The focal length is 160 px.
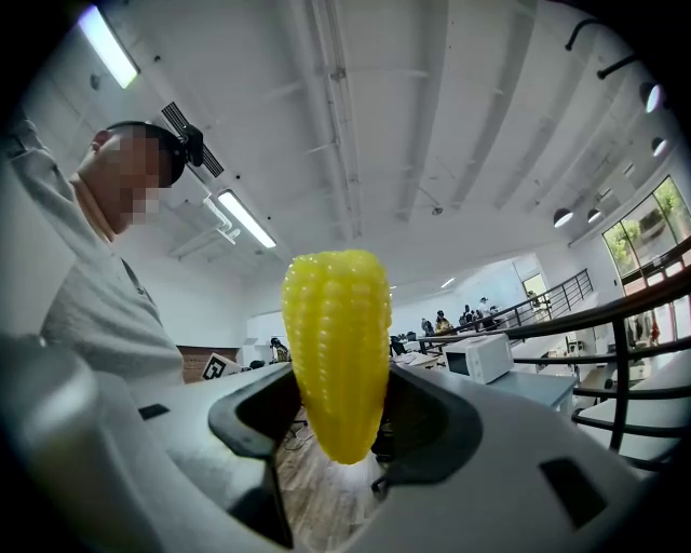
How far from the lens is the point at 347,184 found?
2184 millimetres

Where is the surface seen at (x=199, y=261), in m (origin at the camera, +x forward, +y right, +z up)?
(2.374, -2.684, 0.363)

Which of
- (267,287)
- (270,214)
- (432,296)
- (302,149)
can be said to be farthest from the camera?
(432,296)

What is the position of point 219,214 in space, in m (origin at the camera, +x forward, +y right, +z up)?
(1.534, -1.466, 0.781)

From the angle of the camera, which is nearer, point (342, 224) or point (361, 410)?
point (361, 410)

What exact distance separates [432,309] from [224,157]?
874.7 cm

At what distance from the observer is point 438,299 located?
7.481 meters

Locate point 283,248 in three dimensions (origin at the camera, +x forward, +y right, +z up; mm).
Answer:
(3249, -1314, 685)

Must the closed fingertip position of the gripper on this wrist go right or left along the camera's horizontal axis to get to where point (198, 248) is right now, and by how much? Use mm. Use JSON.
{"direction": "left", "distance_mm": 2179}

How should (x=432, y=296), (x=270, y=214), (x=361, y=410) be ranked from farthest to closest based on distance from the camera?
(x=432, y=296)
(x=270, y=214)
(x=361, y=410)

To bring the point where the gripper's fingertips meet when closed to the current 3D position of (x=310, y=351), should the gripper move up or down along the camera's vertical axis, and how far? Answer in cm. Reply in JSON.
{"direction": "up", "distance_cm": 2.2}

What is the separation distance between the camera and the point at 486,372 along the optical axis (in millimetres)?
712

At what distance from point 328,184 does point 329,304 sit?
274.1 centimetres

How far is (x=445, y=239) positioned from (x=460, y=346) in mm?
3228

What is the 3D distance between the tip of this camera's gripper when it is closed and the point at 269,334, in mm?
4414

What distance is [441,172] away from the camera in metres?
2.576

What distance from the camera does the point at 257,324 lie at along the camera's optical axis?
11.335 feet

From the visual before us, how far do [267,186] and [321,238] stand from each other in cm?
160.1

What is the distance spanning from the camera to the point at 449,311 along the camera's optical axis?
23.721ft

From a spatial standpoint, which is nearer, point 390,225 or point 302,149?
point 302,149

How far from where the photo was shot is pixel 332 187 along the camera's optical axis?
93.79 inches

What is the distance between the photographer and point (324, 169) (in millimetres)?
2064

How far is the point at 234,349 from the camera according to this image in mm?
2852

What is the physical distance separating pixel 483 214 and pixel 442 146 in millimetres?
2740

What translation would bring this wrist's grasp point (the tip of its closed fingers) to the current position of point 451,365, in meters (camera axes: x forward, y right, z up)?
(0.944, 0.820, -0.594)

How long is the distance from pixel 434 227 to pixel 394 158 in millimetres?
2053

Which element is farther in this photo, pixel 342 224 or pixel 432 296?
pixel 432 296
